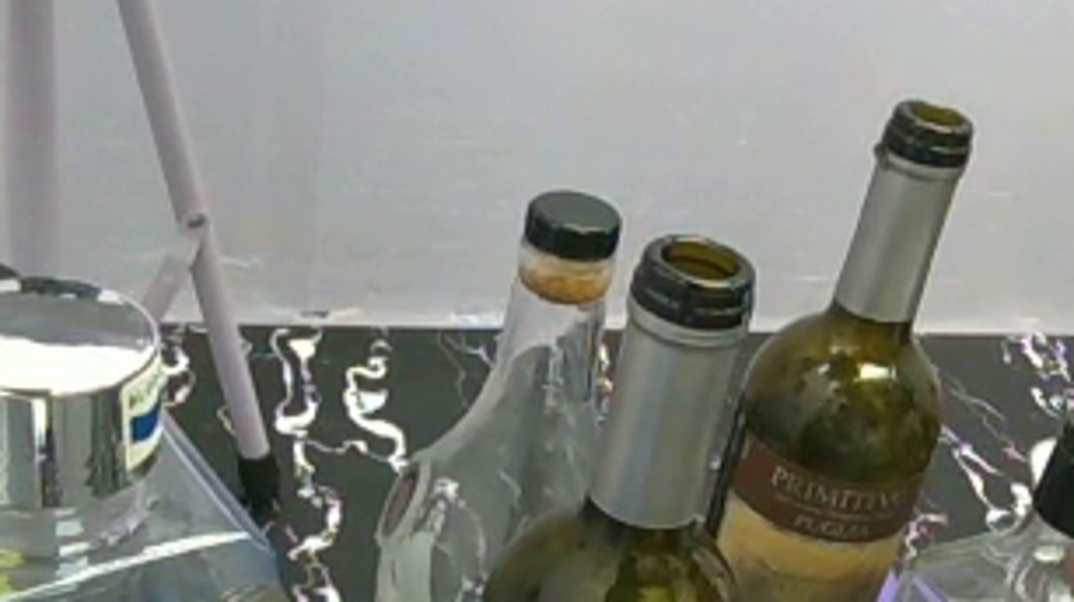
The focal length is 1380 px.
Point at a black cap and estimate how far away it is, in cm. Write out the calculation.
Location: (568, 225)
Edge pixels: (526, 214), (618, 237)
Apparent span = √((618 − 526)² + (237 − 214)²) = 95 px
True span ≈ 2.8 cm
Distance = focal length × true span ÷ apparent span = 1380 × 2.8 ÷ 95 = 40.7 cm
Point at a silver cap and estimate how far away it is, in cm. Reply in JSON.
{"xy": [40, 372], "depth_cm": 20.1}
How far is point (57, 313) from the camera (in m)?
0.213
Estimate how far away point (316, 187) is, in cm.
77.1
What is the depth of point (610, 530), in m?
0.349
